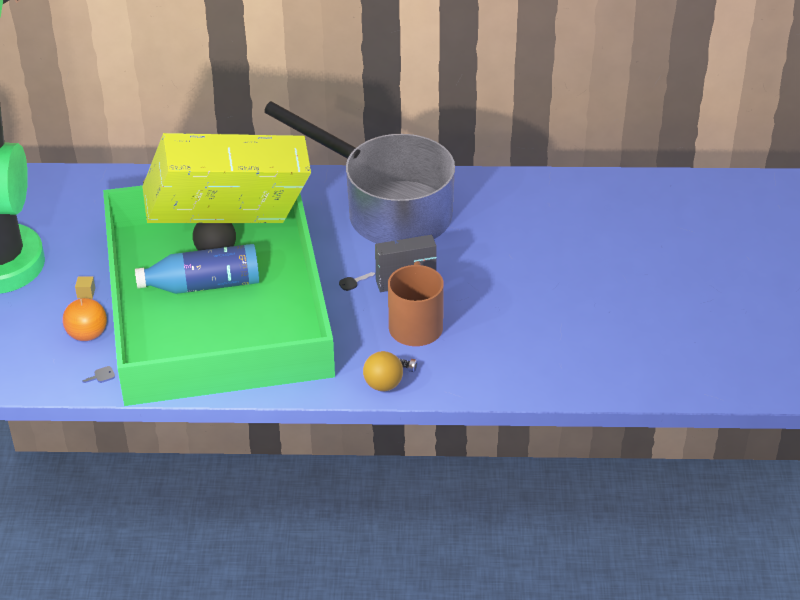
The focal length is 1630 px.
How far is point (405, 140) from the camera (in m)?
2.604
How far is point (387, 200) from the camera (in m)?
2.477
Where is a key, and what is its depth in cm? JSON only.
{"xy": [353, 282], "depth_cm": 247.5}
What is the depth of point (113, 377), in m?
2.330
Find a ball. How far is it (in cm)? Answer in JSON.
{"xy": [383, 371], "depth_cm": 227.0}
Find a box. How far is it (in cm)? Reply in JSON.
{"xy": [225, 178], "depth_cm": 235.8}
